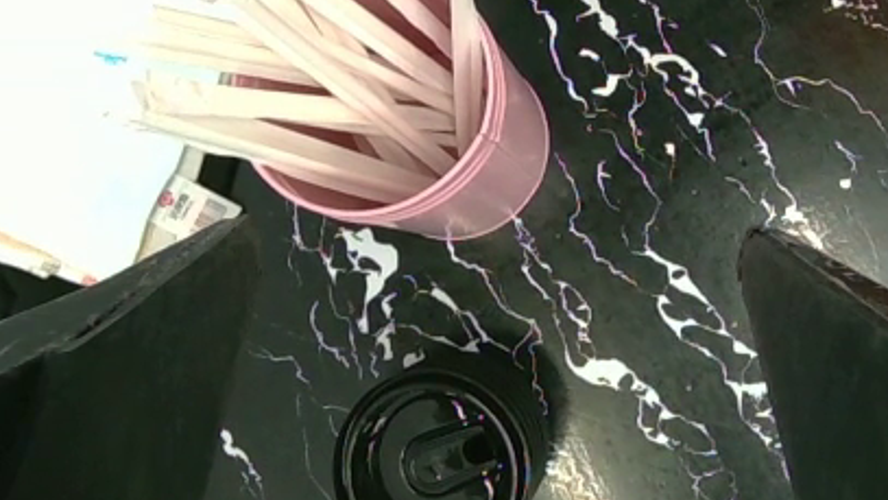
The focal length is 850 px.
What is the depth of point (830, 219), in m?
0.44
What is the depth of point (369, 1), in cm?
35.0
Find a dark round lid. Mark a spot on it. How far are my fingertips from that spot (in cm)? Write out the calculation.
Where the fingertips would meet: pixel (498, 245), depth ≈ 14.9 cm
Dark round lid: pixel (430, 444), depth ≈ 38.9 cm
Ahead = object depth − fingertip depth = 38.9 − 14.9 = 24.0 cm
Right of the fingertips ≈ -3.4 cm
Down from the fingertips ≈ 12.3 cm
Total distance = √(ahead² + right² + down²) = √(24.0² + (-3.4)² + 12.3²) = 27.2 cm
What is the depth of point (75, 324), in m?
0.09
